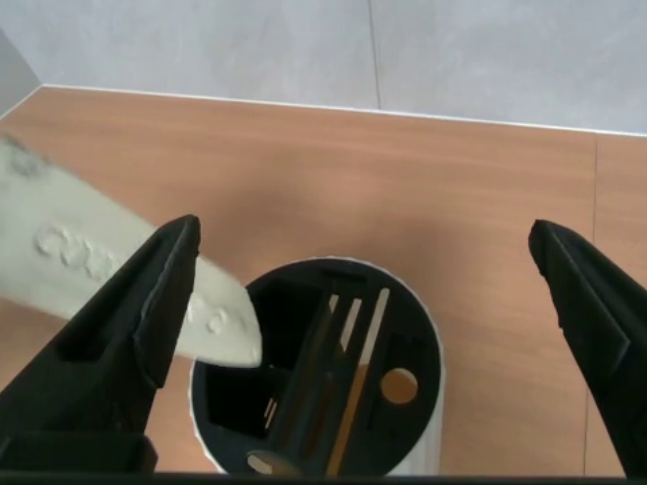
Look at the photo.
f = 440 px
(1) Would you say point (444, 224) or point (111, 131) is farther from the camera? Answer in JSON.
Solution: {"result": "point (111, 131)"}
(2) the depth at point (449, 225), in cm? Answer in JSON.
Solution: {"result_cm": 56.8}
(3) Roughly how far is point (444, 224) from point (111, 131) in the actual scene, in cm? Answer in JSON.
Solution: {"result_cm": 69.9}
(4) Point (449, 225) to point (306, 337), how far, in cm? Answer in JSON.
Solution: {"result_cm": 35.6}
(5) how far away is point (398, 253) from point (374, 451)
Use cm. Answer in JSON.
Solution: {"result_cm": 34.9}
